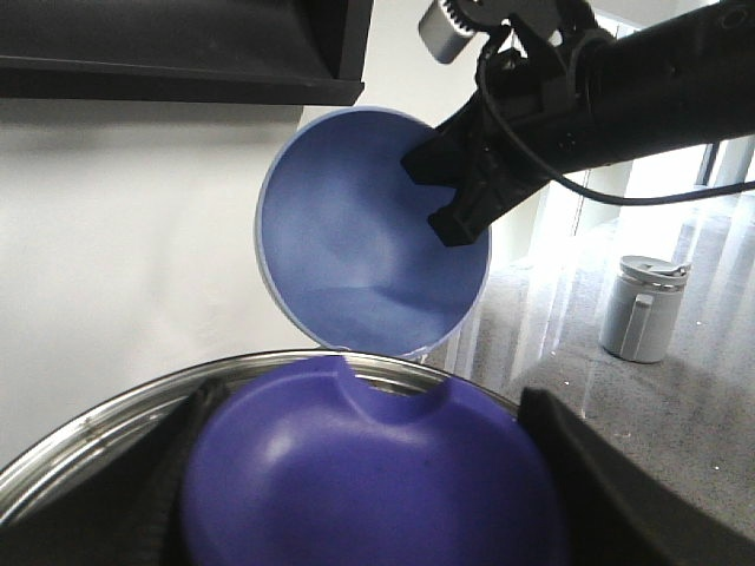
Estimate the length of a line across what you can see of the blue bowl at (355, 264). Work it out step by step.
Actual size ~ 14.6 cm
Edges: (307, 126), (426, 350)
Apparent size = sqrt((426 - 307)**2 + (350 - 126)**2) = 254 px
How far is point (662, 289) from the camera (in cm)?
73.4
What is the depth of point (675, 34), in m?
0.252
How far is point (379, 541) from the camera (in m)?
0.086
